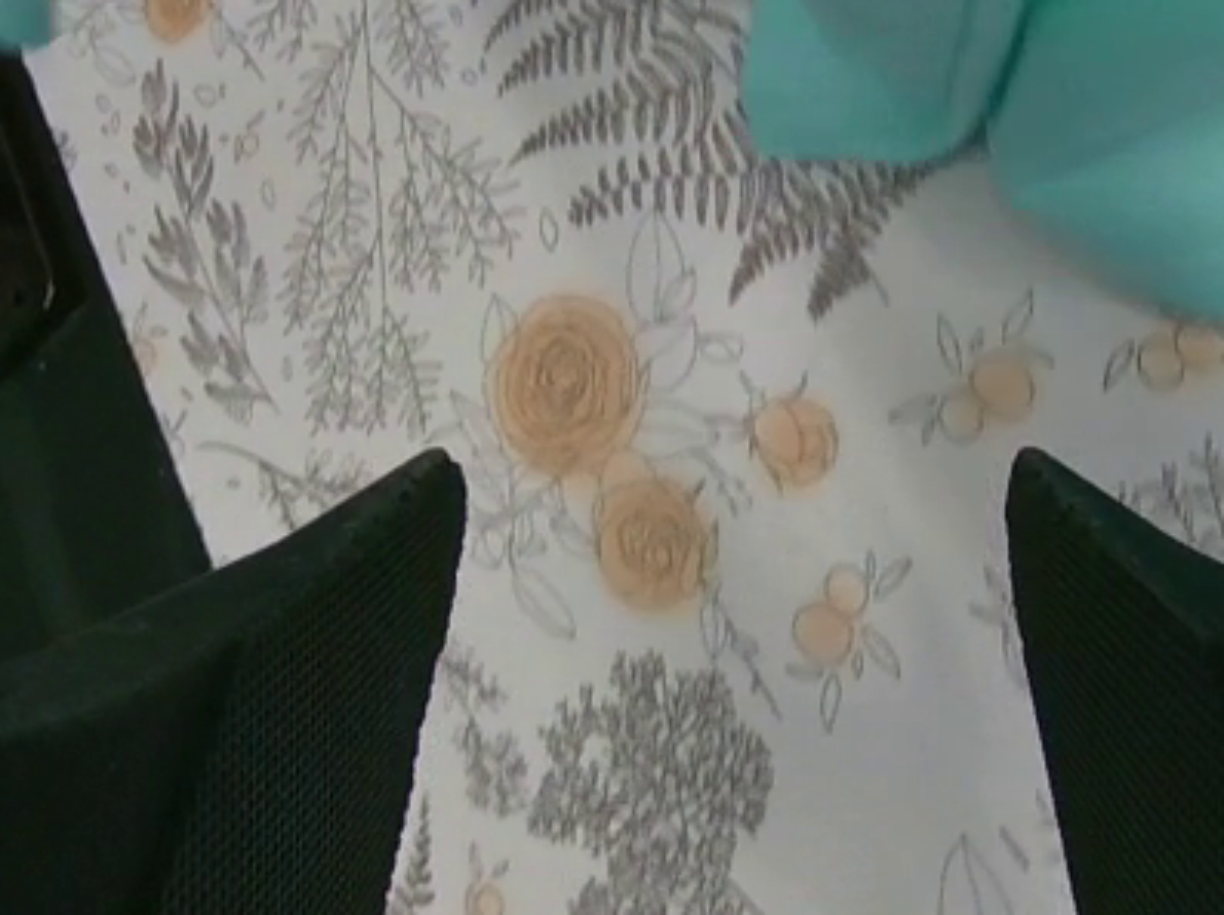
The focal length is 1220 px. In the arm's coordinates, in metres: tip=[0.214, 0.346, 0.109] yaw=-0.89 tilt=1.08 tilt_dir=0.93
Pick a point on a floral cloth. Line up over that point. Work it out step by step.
Floral cloth: pixel (420, 183)
Where the gripper would land: (944, 488)
Gap right in the image ≈ -0.129 m
Gap up in the image ≈ 0.075 m
Image right, in the arm's axes = (cos(yaw), sin(yaw)) = (cos(-0.89), sin(-0.89)) = (0.629, -0.777)
Image up, in the arm's axes = (-sin(yaw), cos(yaw)) = (0.777, 0.629)
Move = gap right · image right + gap up · image up = -0.129 · (0.629, -0.777) + 0.075 · (0.777, 0.629) = (-0.023, 0.147) m
Goal = tip + move = (0.214, 0.346) + (-0.023, 0.147) = (0.191, 0.493) m
Length of the move = √((-0.023)² + 0.147²) = 0.149 m
Lined up before moving (within 0.02 m)? 0.149 ≥ 0.02, so no
